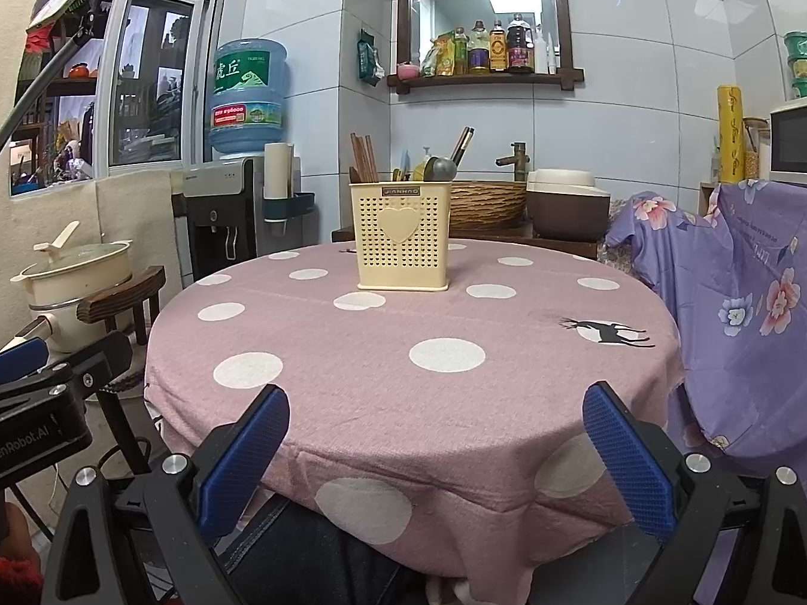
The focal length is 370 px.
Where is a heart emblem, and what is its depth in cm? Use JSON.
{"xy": [399, 222], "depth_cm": 50.7}
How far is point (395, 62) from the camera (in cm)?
136.2
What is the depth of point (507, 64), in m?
1.168
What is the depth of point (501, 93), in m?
1.295
